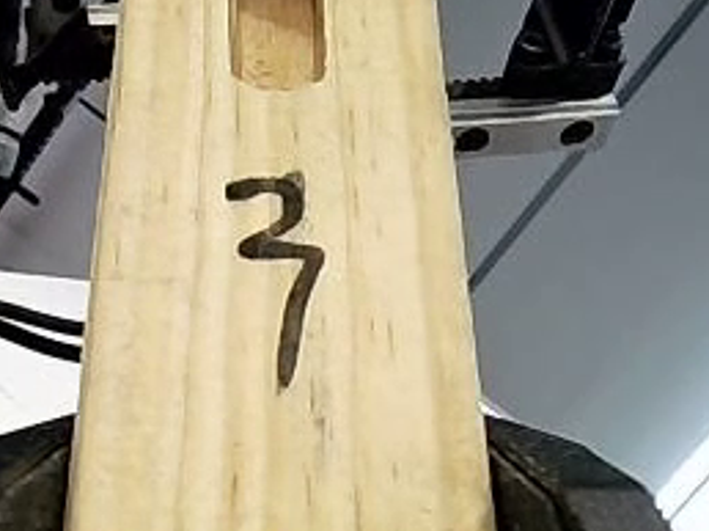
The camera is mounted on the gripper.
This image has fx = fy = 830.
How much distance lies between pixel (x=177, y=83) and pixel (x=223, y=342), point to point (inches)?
1.3 inches
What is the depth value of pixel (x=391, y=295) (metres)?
0.087 metres
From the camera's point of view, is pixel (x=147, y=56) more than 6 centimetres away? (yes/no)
yes
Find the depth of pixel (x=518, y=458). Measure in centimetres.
7.8 centimetres
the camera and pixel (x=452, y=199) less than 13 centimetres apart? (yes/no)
yes
